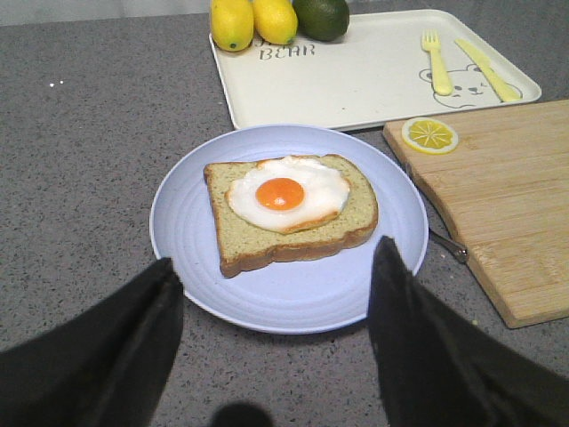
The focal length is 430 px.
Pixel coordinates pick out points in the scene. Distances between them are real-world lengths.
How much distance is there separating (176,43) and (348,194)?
0.390 meters

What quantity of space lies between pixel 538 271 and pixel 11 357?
14.12 inches

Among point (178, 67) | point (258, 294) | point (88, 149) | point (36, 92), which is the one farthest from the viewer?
point (178, 67)

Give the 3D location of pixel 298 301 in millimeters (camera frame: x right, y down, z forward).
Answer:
(10, 81, 329)

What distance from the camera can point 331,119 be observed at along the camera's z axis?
1.628ft

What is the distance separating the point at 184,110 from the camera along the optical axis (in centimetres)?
50.6

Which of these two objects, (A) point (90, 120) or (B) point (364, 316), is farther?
(A) point (90, 120)

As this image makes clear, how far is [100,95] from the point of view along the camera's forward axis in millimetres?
523

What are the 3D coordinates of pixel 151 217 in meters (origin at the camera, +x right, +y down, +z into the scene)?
(-0.106, 0.019, 0.346)

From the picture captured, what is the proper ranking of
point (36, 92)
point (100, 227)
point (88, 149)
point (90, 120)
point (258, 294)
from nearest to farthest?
1. point (258, 294)
2. point (100, 227)
3. point (88, 149)
4. point (90, 120)
5. point (36, 92)

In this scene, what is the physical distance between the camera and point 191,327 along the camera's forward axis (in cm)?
31.6

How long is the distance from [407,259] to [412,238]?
0.021 metres

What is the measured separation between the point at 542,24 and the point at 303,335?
0.668 meters

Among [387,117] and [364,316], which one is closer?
[364,316]

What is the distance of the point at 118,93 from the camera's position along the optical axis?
1.728ft

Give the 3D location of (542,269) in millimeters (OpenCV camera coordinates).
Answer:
(198, 59, 338)

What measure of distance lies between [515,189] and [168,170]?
1.078 feet

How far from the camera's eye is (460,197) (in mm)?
392

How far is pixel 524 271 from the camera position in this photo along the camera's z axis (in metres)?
0.336

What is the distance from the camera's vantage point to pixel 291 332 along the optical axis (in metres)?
0.281

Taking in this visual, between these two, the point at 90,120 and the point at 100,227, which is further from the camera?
the point at 90,120

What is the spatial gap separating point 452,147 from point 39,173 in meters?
0.406

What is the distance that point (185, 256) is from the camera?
0.349m
